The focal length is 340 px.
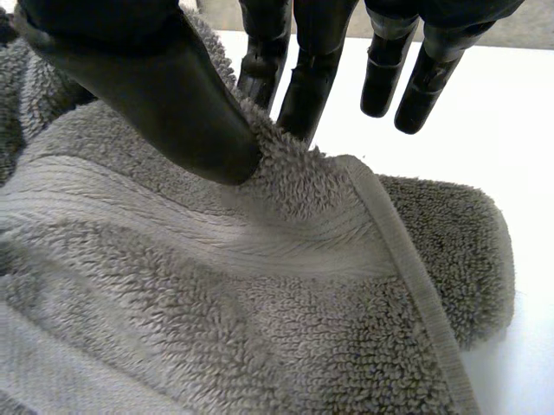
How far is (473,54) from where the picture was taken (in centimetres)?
51.2

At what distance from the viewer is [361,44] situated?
610mm

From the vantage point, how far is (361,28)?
0.670 meters

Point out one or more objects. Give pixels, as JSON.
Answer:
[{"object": "towel", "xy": [217, 295]}]

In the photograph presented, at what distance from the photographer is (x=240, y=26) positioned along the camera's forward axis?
33.66 inches

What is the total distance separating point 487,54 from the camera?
510mm

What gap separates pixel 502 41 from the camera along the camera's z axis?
54.1 centimetres

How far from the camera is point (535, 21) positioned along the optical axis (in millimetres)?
506
